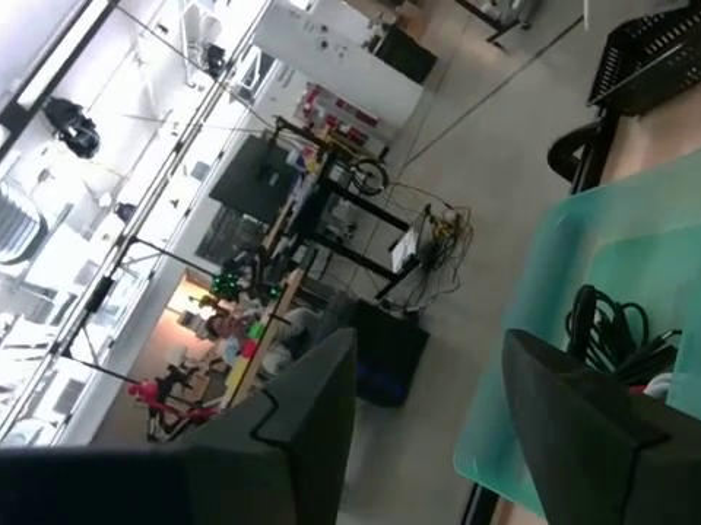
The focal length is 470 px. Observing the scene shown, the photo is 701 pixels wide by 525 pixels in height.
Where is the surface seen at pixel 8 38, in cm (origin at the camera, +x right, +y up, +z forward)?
(-174.4, 114.7, 255.5)

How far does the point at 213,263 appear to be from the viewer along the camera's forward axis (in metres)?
3.842

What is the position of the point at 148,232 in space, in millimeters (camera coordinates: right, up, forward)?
(-1644, 244, 4000)

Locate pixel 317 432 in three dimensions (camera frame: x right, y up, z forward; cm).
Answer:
(-0.5, -2.4, 6.8)

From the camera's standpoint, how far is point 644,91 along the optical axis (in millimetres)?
440

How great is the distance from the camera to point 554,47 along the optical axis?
316.9 centimetres

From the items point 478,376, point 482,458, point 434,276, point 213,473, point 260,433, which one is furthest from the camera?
point 434,276

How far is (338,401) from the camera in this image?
80mm

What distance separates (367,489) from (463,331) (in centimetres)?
99.2

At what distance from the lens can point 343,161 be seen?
3.476 m

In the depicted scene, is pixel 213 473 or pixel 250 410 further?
pixel 250 410

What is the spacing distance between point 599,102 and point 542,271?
0.204 meters

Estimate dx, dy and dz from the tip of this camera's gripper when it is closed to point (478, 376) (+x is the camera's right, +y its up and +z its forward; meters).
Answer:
(0.561, -0.499, 1.984)

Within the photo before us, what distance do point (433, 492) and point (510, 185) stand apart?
5.648 feet

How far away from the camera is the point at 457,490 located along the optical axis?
1823 mm

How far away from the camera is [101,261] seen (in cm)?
387.8

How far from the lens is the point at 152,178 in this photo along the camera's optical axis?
4067 millimetres

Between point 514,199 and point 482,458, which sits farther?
point 514,199

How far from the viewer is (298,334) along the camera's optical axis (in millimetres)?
3569

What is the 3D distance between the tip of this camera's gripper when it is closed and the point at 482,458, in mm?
319

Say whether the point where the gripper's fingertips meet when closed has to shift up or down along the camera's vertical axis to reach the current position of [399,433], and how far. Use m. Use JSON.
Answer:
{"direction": "down", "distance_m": 0.893}

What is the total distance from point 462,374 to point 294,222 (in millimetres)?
1578

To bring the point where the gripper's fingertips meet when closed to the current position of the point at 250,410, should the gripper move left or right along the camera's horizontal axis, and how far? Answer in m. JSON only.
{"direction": "left", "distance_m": 0.033}

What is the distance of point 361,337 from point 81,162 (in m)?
2.561

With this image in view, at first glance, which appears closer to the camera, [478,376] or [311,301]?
[478,376]

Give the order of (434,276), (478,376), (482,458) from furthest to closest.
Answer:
1. (434,276)
2. (478,376)
3. (482,458)

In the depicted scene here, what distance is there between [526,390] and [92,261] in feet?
14.157
